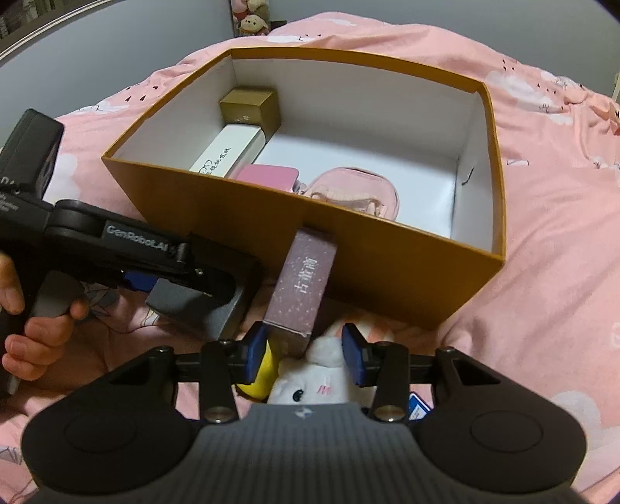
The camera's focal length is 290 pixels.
Q: Work out whether the spot at (415, 275) or the spot at (111, 228) is the more distant one. Answer in a sentence.
A: My answer is the spot at (415, 275).
Q: camera to the spot at (458, 194) distance pls
(in cm) Answer in a sentence.
A: That's 27 centimeters.
Q: Could you tell me how far apart the spot at (197, 276) and the spot at (458, 194) really are? (in cm) Tell me briefly.
A: Roughly 26 centimeters.
